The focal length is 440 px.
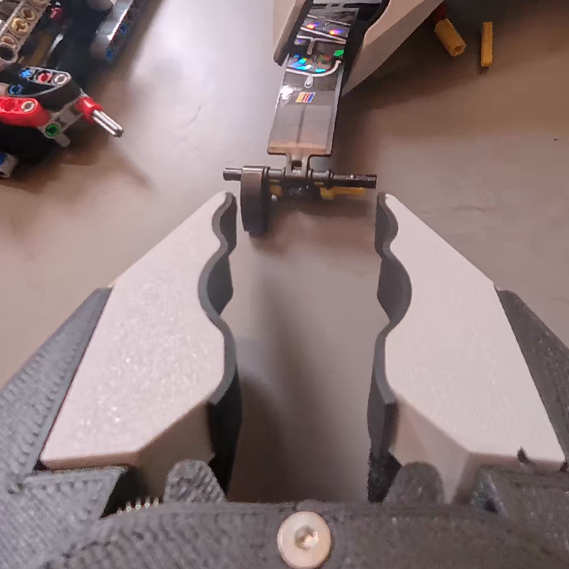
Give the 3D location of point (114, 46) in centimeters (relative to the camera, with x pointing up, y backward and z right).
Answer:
(11.0, -19.6, -7.8)

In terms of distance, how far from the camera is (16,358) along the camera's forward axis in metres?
0.168

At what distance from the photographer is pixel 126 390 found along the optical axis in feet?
0.247

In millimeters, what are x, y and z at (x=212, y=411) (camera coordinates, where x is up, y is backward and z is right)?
(-19, -72, -11)

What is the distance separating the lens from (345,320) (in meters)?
0.157

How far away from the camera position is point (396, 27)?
0.153 meters

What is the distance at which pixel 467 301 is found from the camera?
0.293 ft

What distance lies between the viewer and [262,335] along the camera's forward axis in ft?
0.522

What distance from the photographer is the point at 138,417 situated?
0.235ft

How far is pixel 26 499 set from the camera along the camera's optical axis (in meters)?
0.063

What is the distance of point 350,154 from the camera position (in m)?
0.175
